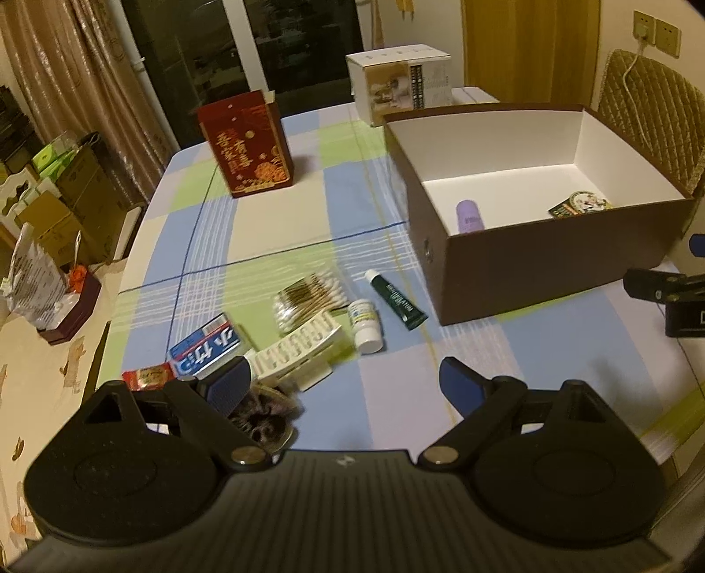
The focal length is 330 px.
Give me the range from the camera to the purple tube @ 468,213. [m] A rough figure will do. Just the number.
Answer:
0.37
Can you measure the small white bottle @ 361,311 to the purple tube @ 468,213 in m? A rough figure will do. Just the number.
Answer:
0.18
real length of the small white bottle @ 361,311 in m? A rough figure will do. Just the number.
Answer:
0.05
